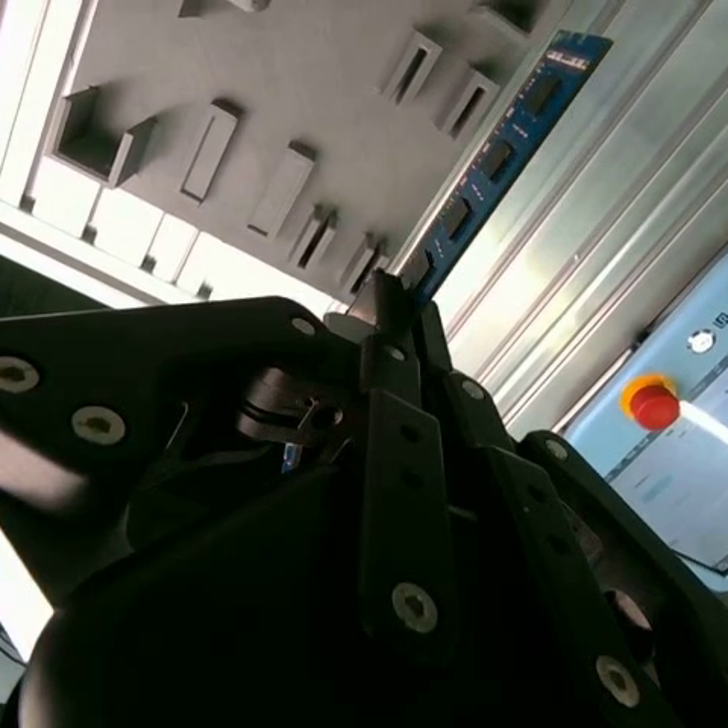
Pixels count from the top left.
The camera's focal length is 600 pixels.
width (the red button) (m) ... 0.030
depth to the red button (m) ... 0.384
